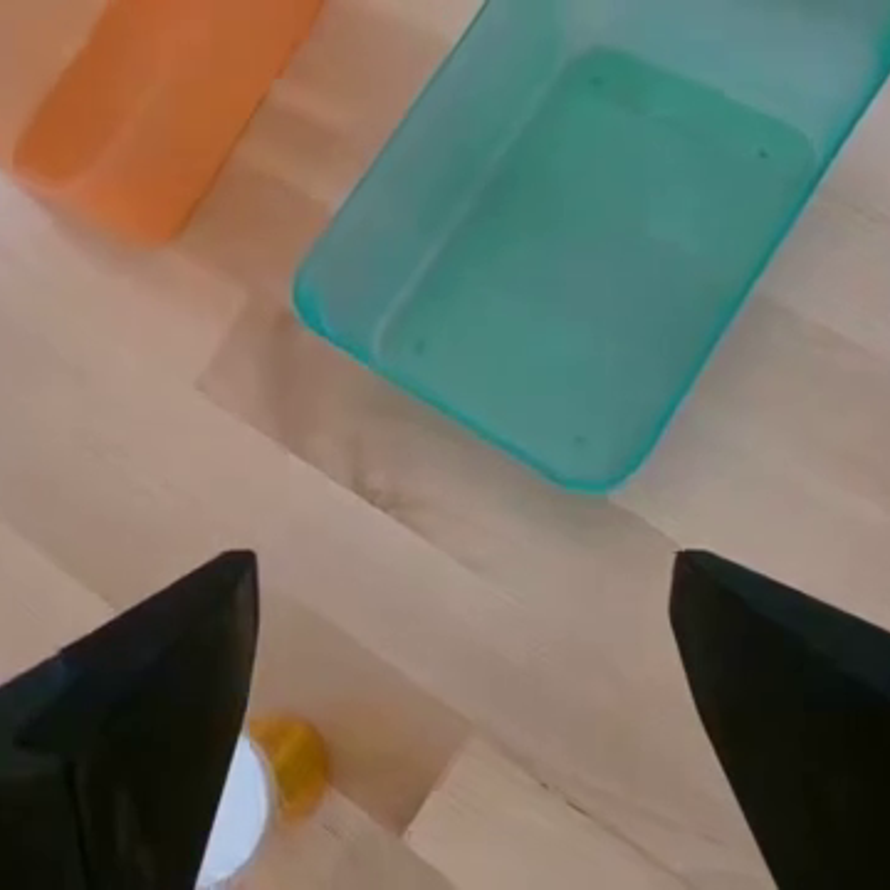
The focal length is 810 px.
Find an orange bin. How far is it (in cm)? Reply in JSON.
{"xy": [97, 95], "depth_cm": 39.3}
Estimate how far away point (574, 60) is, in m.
0.334
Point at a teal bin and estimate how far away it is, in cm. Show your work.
Pixel: (537, 260)
Opposite edges: (448, 62), (765, 264)
Apparent size = sqrt((765 - 448)^2 + (264 - 62)^2) = 376 px
Real size ≈ 13.9 cm
Distance from the camera = focal length * real size / apparent size = 810 * 13.9 / 376 = 29.9 cm
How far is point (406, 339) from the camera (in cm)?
32.6
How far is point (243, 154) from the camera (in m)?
0.369
